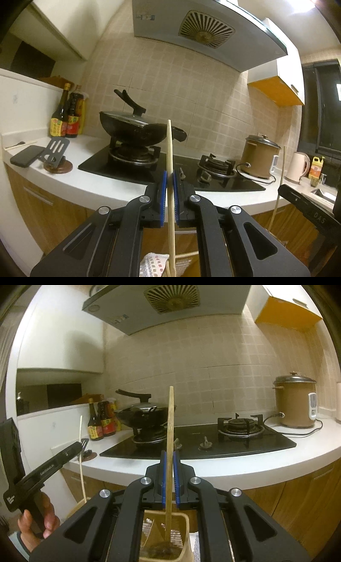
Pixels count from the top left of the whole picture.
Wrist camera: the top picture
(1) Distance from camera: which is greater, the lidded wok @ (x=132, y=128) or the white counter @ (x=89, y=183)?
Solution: The lidded wok
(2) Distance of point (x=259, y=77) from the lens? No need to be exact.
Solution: 770 mm
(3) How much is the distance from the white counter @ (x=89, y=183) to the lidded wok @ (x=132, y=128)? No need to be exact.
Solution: 220 mm
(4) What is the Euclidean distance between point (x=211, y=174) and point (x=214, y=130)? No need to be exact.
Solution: 438 mm
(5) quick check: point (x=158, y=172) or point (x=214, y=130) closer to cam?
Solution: Point (x=158, y=172)
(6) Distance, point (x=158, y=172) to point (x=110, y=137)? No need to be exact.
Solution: 502 mm
